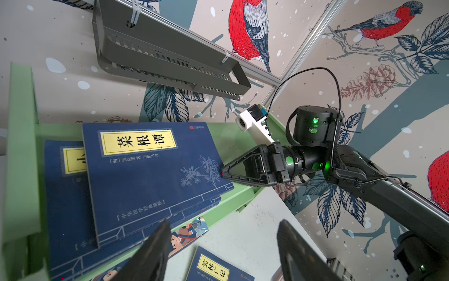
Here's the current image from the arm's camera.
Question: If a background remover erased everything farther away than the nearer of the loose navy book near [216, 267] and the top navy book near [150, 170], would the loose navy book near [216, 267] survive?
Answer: no

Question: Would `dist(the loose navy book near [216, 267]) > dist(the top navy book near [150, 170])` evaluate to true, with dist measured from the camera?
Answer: yes

